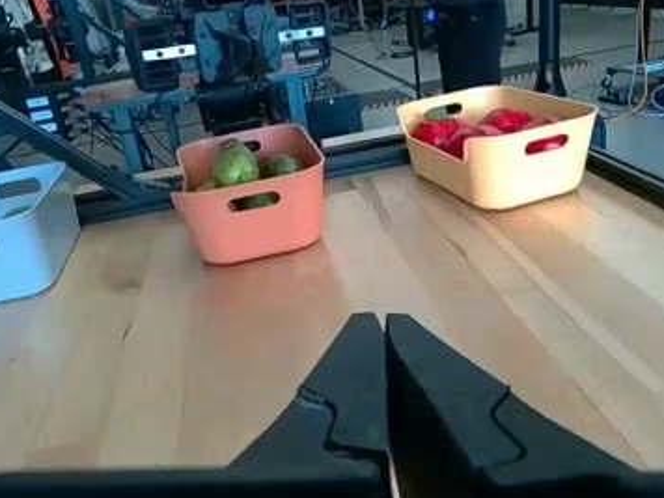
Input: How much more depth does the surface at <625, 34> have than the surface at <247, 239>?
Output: 3.931 m
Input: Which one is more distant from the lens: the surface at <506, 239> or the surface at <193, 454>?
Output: the surface at <506, 239>
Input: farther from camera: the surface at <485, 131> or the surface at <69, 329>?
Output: the surface at <485, 131>
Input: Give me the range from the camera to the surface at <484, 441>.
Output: 0.064 m
